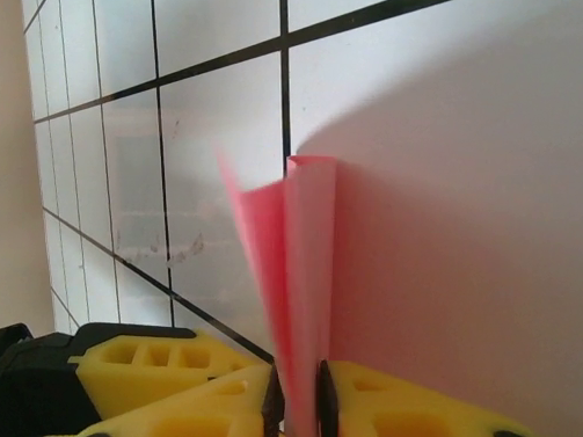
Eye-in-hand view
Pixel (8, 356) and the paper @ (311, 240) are 10.4 cm apart.
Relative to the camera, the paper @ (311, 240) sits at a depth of 10.9 cm.
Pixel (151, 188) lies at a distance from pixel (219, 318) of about 8.4 cm.
